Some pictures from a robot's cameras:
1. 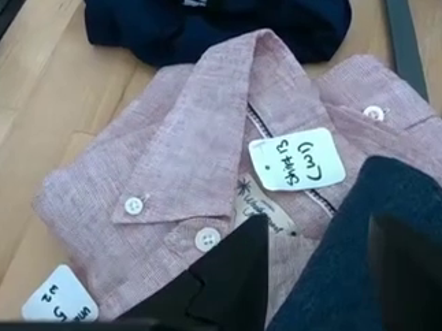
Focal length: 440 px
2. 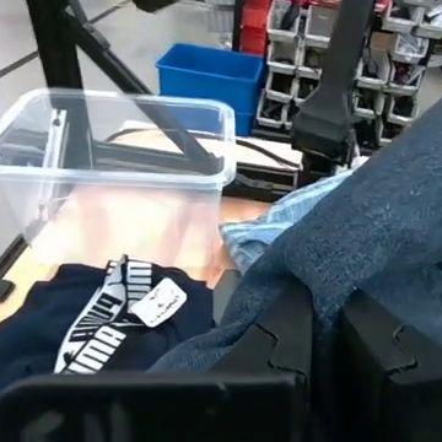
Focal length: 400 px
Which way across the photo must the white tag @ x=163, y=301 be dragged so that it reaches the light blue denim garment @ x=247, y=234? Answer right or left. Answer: right
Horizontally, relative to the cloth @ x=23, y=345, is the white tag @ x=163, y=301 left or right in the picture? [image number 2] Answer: right
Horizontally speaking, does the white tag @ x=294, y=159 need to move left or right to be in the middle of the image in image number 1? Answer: left
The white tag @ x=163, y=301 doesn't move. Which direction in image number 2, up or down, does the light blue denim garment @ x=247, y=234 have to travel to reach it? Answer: down
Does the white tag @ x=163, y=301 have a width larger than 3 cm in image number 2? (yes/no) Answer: yes
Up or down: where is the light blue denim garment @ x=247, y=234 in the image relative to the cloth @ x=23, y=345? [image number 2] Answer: up
